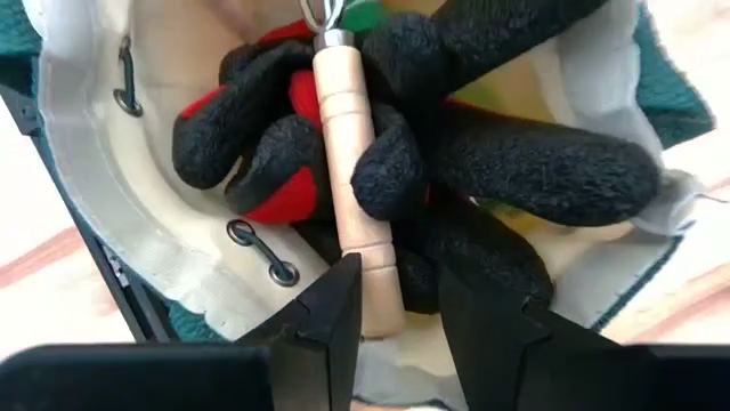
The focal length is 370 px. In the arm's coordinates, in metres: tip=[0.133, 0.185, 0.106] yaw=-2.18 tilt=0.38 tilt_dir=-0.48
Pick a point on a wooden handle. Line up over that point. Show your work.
Wooden handle: pixel (366, 239)
Going straight down, the gripper lands at: (402, 273)
Gap right in the picture ≈ -0.010 m
Gap up in the picture ≈ 0.010 m
Picture right, in the arm's axes = (cos(yaw), sin(yaw)) = (cos(-2.18), sin(-2.18)) = (-0.572, -0.820)
Picture up, in the arm's axes = (-sin(yaw), cos(yaw)) = (0.820, -0.572)
Move = gap right · picture right + gap up · picture up = -0.010 · (-0.572, -0.820) + 0.010 · (0.820, -0.572) = (0.014, 0.002) m
New position = tip + move = (0.133, 0.185) + (0.014, 0.002) = (0.147, 0.187) m
Length of the move = √(0.014² + 0.002²) = 0.014 m
Lined up before the move (within 0.02 m)? 0.014 < 0.02, so yes
